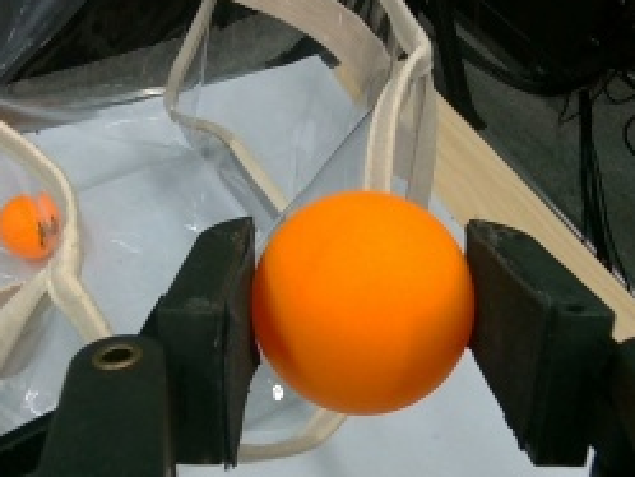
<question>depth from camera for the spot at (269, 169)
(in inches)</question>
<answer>Around 16.4in</answer>
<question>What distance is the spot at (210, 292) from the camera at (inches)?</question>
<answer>Around 2.9in</answer>
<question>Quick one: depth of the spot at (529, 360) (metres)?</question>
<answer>Around 0.075m</answer>
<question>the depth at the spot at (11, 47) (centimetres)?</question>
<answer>Around 27.7cm</answer>
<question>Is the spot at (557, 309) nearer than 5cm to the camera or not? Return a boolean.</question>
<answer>False</answer>
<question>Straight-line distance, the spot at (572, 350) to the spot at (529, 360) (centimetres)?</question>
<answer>Around 0.6cm</answer>
